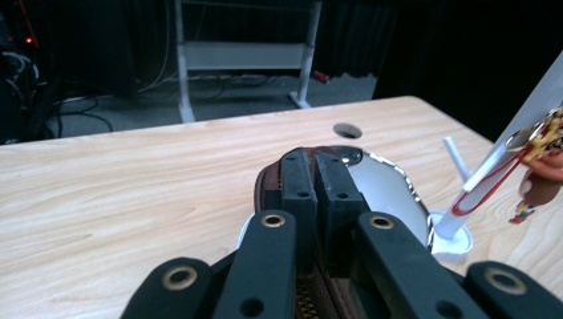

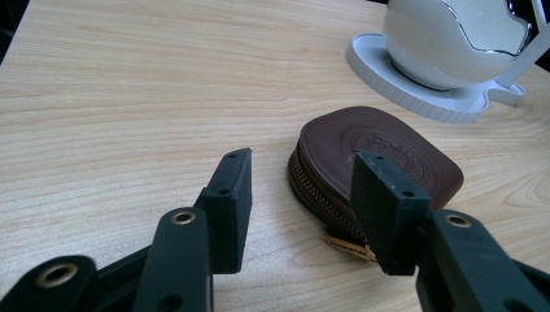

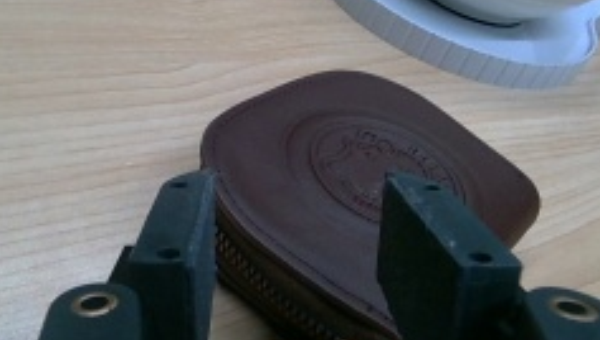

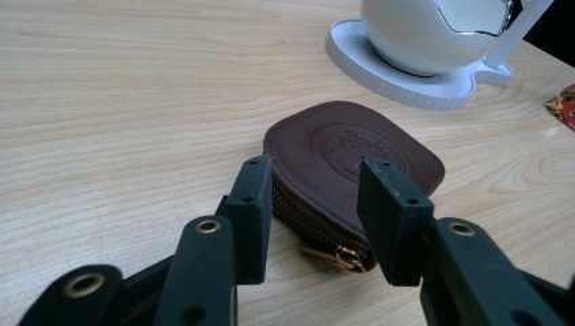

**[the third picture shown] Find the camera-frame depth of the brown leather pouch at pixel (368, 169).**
In camera coordinates, the brown leather pouch at pixel (368, 169) has a depth of 165 mm.

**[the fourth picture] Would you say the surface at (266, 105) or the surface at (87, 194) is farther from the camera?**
Between the surface at (266, 105) and the surface at (87, 194), the more distant from the lens is the surface at (266, 105).

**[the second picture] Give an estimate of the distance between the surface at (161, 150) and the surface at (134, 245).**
Straight-line distance, the surface at (161, 150) to the surface at (134, 245): 59 mm.

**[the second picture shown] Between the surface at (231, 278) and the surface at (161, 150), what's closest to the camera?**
Of the surface at (231, 278) and the surface at (161, 150), the lower depth value goes to the surface at (231, 278).

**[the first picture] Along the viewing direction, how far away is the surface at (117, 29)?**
Relative to the camera, the surface at (117, 29) sits at a depth of 1280 mm.

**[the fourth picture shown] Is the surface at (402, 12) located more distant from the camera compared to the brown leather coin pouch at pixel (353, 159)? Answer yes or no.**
Yes.

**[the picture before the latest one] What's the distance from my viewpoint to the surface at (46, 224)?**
From the lens, the surface at (46, 224) is about 151 mm away.

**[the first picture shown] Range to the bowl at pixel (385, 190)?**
The image puts the bowl at pixel (385, 190) at a depth of 246 mm.

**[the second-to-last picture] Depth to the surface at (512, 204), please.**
The distance from the camera to the surface at (512, 204) comes out to 178 mm.

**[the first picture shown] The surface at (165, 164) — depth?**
Measured from the camera, the surface at (165, 164) is 367 mm away.

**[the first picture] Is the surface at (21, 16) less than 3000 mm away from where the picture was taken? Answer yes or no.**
Yes.

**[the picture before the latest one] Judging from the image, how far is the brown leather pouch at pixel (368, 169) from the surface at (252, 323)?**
The distance of the brown leather pouch at pixel (368, 169) from the surface at (252, 323) is about 56 mm.

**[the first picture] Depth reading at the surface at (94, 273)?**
The depth of the surface at (94, 273) is 247 mm.

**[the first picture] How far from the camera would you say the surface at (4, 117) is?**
The distance between the lens and the surface at (4, 117) is 1123 mm.

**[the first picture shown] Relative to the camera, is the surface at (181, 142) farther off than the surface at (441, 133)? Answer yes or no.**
No.

